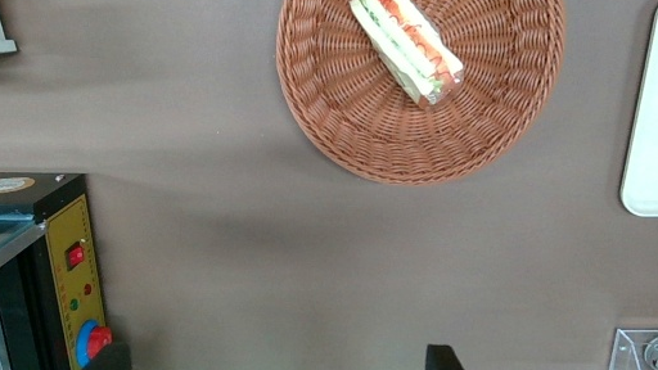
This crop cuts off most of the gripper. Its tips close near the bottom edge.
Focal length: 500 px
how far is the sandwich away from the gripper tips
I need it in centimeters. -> 36.8 cm
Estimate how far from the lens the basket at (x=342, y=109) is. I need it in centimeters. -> 57.4 cm
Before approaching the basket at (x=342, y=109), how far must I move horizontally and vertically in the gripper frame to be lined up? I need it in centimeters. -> 4.1 cm right, then 7.8 cm up
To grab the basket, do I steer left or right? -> Right
